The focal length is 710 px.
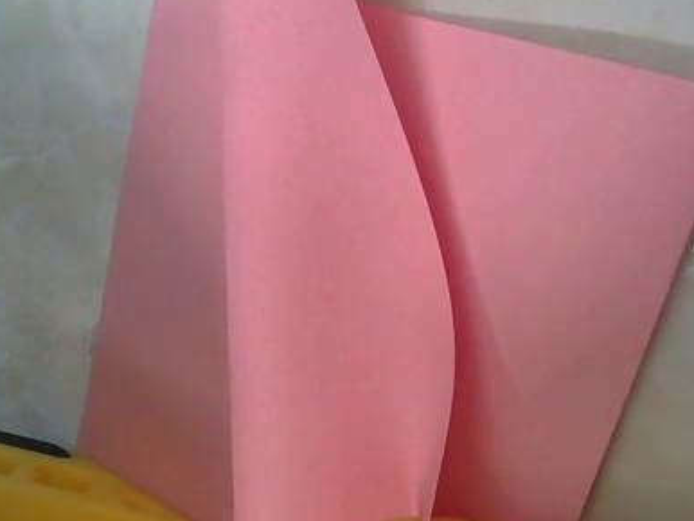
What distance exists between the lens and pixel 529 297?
8.3cm

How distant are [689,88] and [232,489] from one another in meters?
0.09

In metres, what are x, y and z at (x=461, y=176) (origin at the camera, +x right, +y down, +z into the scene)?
(0.014, -0.010, 0.087)

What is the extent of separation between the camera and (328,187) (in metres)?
0.10

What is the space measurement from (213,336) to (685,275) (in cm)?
7.5

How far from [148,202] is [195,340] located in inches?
0.99

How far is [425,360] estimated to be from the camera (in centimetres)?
9.2

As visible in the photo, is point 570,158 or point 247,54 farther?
point 247,54

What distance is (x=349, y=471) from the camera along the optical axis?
101 mm

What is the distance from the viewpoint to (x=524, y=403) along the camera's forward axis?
0.08 m

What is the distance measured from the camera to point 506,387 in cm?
8.5

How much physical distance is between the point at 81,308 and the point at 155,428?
28 millimetres

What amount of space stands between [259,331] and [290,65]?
39 millimetres

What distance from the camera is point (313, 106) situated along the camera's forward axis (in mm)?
99

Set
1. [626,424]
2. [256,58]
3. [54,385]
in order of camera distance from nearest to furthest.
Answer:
[626,424]
[256,58]
[54,385]

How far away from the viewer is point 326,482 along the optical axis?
0.10 meters

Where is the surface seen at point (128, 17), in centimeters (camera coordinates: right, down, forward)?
(-3.7, -4.1, 12.5)

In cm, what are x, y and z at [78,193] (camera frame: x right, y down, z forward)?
(-5.0, -1.2, 13.8)

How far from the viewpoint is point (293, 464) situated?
107 millimetres

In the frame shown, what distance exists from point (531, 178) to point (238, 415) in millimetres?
61

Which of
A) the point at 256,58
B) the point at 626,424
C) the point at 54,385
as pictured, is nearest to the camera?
the point at 626,424

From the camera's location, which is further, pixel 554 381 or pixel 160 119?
pixel 160 119
